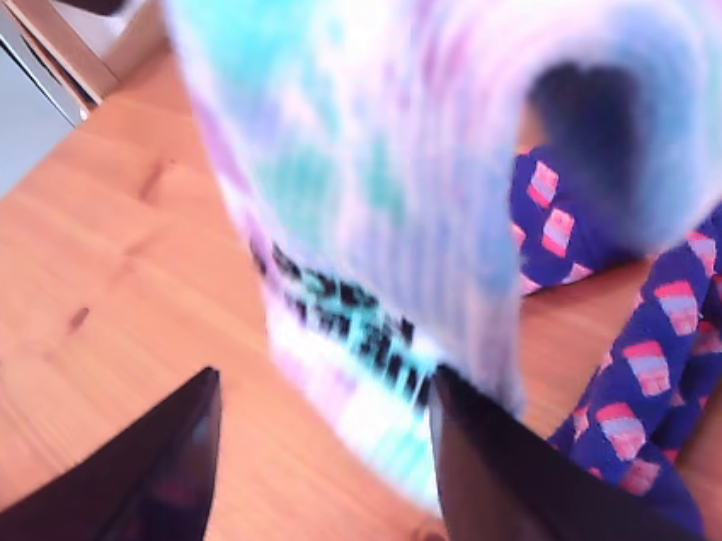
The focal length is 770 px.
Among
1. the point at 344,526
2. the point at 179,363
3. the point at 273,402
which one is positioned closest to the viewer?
the point at 344,526

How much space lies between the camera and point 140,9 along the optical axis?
32.42 inches

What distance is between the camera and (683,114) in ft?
0.329

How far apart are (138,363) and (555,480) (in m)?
0.442

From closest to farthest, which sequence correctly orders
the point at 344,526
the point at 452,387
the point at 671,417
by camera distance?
the point at 452,387
the point at 671,417
the point at 344,526

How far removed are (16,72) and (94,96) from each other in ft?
4.264

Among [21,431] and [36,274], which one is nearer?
[21,431]

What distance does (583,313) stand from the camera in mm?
385

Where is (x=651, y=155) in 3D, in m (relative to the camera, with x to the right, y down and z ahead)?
(0.038, -0.015, 0.104)

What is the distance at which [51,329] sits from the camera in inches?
22.32

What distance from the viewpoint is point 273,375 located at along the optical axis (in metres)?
0.445

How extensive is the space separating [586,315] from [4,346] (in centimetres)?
43.0

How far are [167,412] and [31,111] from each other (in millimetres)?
2087

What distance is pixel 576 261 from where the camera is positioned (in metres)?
0.385

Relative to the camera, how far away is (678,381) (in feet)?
1.060

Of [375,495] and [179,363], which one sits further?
[179,363]

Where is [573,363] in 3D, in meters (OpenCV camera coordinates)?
(0.099, 0.043, 0.370)

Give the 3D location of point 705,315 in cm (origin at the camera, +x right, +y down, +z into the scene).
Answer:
(14.5, 1.9, 33.7)

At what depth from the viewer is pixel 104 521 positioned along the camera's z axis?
82 mm

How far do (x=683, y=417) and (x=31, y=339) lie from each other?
45.0 centimetres

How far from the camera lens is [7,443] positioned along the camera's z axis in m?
0.506

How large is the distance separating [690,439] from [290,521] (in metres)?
0.184
